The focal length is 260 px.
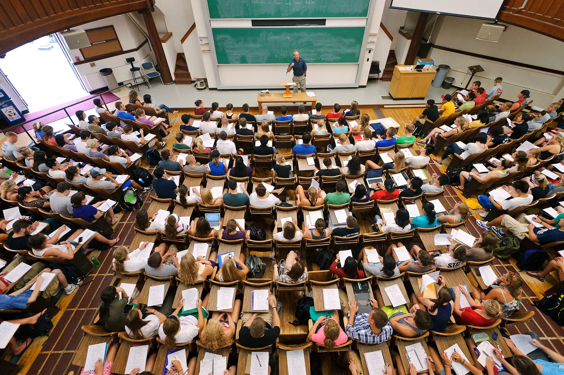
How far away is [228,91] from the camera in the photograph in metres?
10.5

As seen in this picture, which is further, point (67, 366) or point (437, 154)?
point (437, 154)

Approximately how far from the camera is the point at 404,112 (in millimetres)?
9398

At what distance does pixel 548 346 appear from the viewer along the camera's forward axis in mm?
3799

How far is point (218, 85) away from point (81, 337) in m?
9.04

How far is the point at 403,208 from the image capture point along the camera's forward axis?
4.61 meters

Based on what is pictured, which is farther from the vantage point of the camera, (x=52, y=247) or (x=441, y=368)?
(x=52, y=247)

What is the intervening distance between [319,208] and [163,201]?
9.70 ft

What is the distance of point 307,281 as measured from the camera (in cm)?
381

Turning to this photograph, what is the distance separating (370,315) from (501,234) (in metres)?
3.71

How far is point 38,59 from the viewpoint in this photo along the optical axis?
36.8 feet

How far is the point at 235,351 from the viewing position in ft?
11.7

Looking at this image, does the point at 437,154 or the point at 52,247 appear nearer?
the point at 52,247

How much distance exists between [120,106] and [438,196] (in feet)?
27.6

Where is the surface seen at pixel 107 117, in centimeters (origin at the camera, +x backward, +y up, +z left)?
(-775, 211, 527)

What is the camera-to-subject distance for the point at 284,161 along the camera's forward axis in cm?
540

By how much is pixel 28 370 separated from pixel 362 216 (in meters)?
6.16

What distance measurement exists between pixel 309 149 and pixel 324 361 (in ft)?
13.4

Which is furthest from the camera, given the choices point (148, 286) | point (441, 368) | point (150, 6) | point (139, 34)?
point (139, 34)

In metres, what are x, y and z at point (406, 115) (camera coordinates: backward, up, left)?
(-9.26, 2.60, -4.49)

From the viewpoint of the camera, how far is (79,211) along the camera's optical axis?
473 centimetres

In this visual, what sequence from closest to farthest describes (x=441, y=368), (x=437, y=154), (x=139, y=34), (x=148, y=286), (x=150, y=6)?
(x=441, y=368) → (x=148, y=286) → (x=437, y=154) → (x=150, y=6) → (x=139, y=34)

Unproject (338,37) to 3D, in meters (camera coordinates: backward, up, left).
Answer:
(-9.38, 5.48, -2.07)
